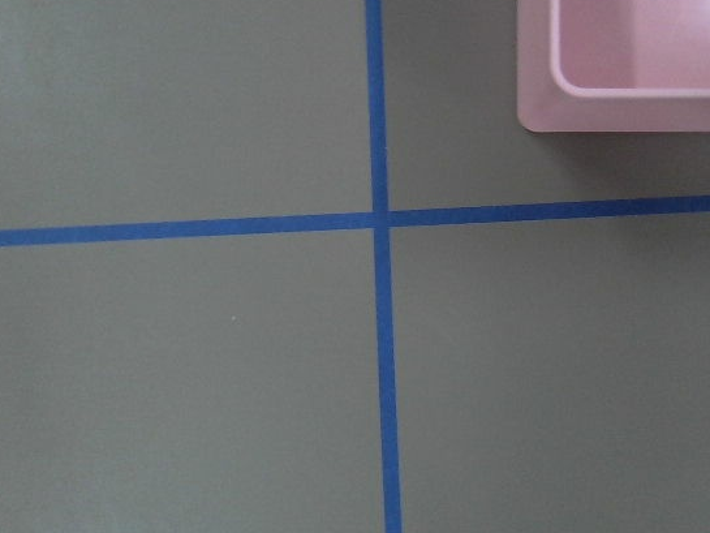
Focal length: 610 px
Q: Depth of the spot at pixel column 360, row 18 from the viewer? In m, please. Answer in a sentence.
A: Seen from the camera, the spot at pixel column 360, row 18 lies at a depth of 0.363 meters.
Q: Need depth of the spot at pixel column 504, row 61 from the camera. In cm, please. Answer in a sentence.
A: The range from the camera to the spot at pixel column 504, row 61 is 35.9 centimeters.
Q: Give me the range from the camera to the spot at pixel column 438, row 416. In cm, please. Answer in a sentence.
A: In this image, the depth of the spot at pixel column 438, row 416 is roughly 35.9 centimeters.
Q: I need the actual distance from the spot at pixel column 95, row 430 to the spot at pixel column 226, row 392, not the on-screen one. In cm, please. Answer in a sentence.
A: The spot at pixel column 95, row 430 and the spot at pixel column 226, row 392 sit about 8.1 centimeters from each other.
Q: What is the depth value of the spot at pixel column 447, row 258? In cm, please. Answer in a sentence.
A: Seen from the camera, the spot at pixel column 447, row 258 lies at a depth of 36.0 centimeters.
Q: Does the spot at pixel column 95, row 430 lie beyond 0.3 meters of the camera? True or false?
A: True
